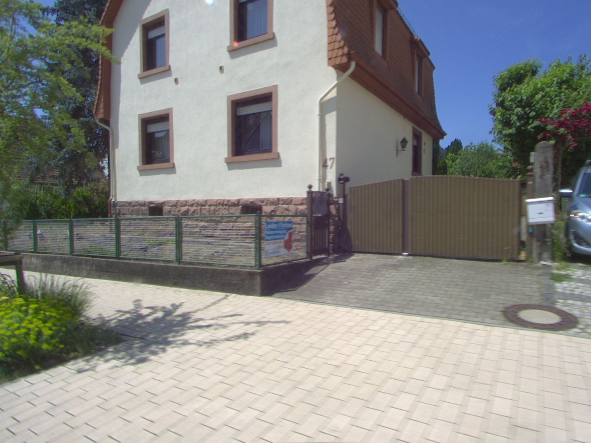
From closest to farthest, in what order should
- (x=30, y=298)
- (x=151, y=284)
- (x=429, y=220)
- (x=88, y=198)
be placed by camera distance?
1. (x=30, y=298)
2. (x=429, y=220)
3. (x=151, y=284)
4. (x=88, y=198)

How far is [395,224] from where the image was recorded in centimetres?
735

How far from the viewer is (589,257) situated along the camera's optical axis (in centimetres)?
607

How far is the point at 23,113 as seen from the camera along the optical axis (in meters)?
4.58

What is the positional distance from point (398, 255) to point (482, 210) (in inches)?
71.7

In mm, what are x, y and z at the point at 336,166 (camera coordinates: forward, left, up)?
(8086, -935, 1181)

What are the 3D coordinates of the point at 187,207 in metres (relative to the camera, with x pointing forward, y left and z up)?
(10.92, 3.15, 0.40)

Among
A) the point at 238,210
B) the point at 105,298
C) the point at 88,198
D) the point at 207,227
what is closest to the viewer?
the point at 105,298

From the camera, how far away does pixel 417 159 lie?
13.9m

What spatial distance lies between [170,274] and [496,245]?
614 cm

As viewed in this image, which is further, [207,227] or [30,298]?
[207,227]

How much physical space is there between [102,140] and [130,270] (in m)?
15.6

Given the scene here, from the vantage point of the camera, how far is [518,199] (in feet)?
20.0

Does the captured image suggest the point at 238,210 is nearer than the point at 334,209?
No

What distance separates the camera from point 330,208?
26.0 feet

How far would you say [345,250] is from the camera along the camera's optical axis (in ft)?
26.9

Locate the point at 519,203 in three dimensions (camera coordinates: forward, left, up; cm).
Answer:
(611, -391, 29)

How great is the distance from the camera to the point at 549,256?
585 centimetres

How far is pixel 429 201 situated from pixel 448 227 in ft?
1.99

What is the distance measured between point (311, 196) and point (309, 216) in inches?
15.2

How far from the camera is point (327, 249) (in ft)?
25.9

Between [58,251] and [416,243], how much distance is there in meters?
9.15

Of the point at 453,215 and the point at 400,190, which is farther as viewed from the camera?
the point at 400,190
